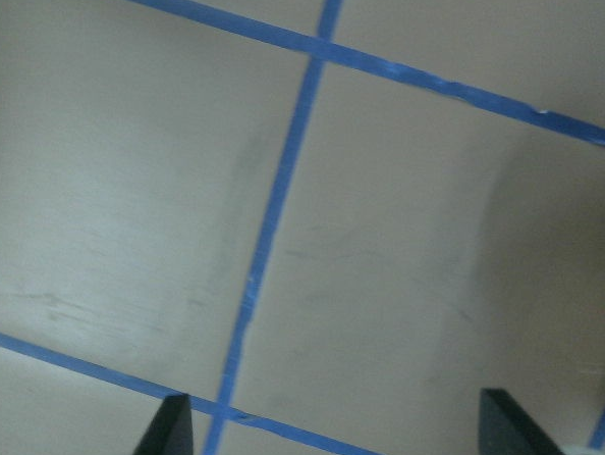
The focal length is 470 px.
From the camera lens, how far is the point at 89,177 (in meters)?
0.294

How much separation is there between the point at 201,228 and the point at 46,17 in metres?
0.154

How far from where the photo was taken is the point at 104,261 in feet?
0.997

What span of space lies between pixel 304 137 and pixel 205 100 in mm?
62

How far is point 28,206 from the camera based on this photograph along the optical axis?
0.301 meters

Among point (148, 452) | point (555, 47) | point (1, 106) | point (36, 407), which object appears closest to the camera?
point (148, 452)

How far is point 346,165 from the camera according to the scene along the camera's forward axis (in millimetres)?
281

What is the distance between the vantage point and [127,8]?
0.901 feet

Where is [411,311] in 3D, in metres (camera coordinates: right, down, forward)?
(0.068, 0.052, 0.295)

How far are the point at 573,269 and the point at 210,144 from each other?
229 mm

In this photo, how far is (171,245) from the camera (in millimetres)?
298

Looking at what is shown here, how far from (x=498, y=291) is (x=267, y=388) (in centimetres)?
15.9

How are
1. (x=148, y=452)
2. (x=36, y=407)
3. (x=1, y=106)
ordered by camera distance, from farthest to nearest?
(x=36, y=407) > (x=1, y=106) > (x=148, y=452)

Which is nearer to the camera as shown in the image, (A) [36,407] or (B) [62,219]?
(B) [62,219]

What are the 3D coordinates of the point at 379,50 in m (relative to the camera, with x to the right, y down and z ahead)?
(0.043, -0.100, 0.268)

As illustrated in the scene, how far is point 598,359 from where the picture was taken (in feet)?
0.956

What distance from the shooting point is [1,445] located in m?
0.336

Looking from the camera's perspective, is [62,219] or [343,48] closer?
[343,48]

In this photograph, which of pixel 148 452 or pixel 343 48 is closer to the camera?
pixel 148 452

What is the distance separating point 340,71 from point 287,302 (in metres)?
0.143

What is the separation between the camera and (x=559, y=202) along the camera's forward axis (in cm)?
27.6

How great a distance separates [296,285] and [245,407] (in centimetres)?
9.3

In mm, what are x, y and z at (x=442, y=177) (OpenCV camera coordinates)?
(82, -29, 278)
